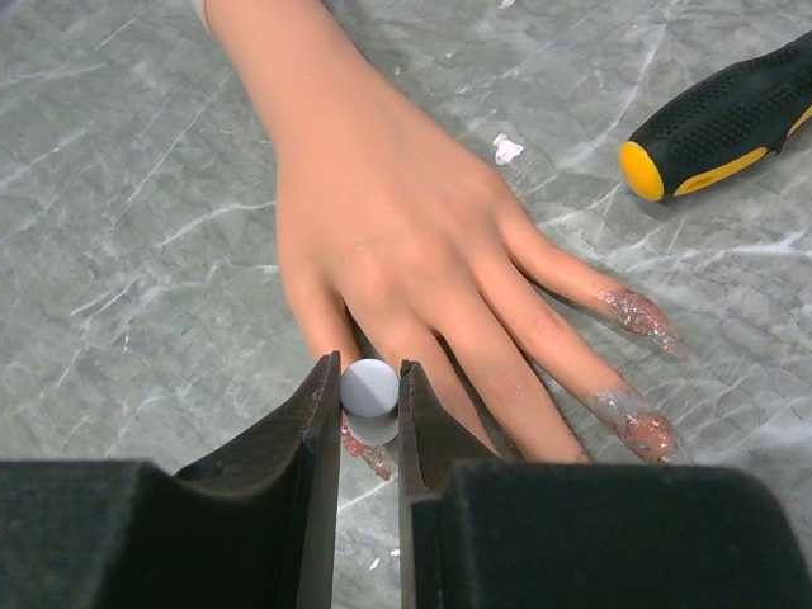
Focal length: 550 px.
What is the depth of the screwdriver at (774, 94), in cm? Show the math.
Real size ≈ 2.4 cm
Endpoints: (757, 57), (793, 132)
Apparent size = sqrt((793 - 757)^2 + (132 - 57)^2) = 83 px
Distance from the camera = focal length * real size / apparent size = 550 * 2.4 / 83 = 15.9 cm
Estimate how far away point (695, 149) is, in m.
0.158
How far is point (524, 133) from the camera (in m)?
0.207
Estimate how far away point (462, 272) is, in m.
0.174
